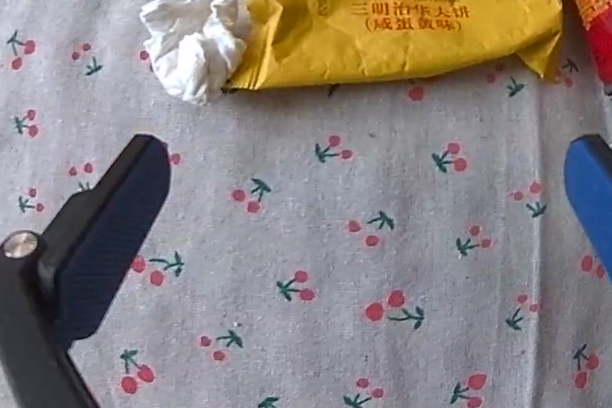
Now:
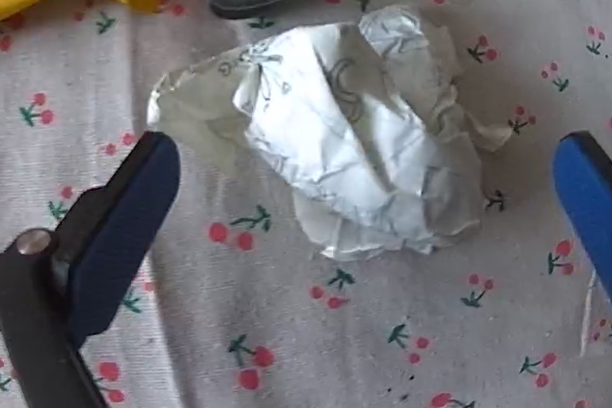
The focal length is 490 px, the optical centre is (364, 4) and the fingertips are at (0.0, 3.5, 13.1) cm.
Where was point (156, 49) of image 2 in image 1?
[555, 115]
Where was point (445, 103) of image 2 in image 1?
out of view
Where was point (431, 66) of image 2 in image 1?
out of view
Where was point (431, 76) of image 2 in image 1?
out of view
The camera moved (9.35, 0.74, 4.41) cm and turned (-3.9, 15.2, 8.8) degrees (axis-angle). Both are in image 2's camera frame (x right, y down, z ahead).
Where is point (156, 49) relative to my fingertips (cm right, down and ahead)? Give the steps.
In image 1: (555, 115)
Lens distortion: too large to triangulate
Estimated depth ≈ 14.3 cm
Right of the camera ≈ -6.5 cm
Down from the camera ≈ 1.4 cm
From the fingertips = (right, down, depth) - fingertips = (-6.5, 1.4, 14.3) - (0.0, 3.5, 13.1) = (-6.5, -2.1, 1.2) cm
Is that point where the fingertips would close? no
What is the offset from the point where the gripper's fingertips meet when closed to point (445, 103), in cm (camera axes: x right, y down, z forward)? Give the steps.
In image 1: out of view, so can't triangulate
Estimated depth ≈ 13.4 cm
Right of the camera = (x - centre x) × depth / focal length = (445 - 364) × 13.4 / 490 = 2.2 cm
Down from the camera = (y - centre y) × depth / focal length = (103 - 4) × 13.4 / 490 = 2.7 cm
From the fingertips = (right, down, depth) - fingertips = (2.2, 2.7, 13.4) - (0.0, 3.5, 13.1) = (2.2, -0.8, 0.3) cm
Is that point where the fingertips would close? maybe
